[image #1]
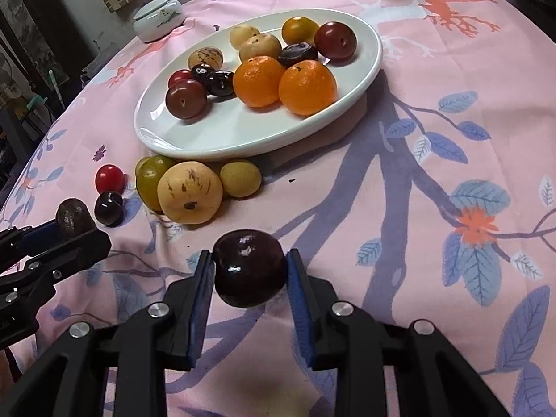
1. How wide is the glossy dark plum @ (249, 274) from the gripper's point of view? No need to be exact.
0.03 m
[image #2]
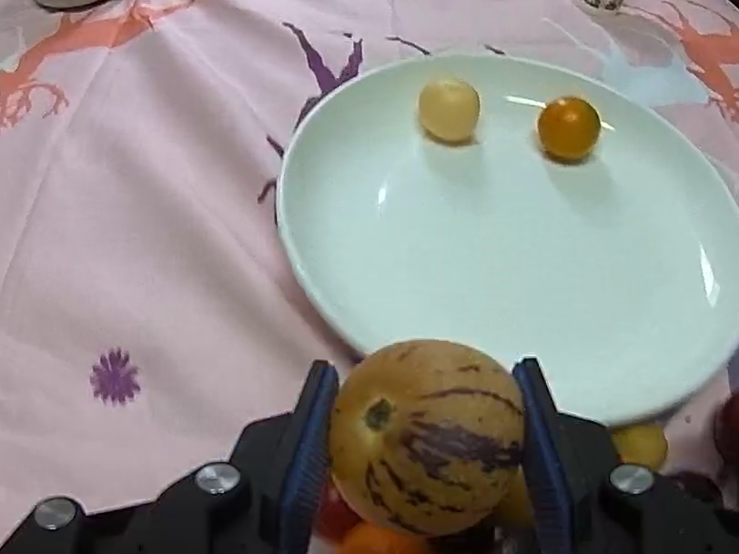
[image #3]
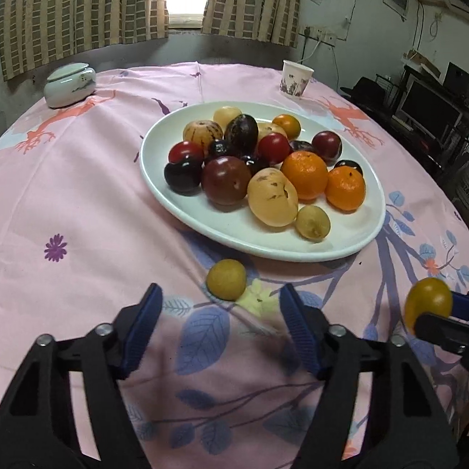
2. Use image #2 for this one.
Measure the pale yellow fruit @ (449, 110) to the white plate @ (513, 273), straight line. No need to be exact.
0.10 m
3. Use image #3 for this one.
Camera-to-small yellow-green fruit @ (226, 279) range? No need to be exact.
0.13 m
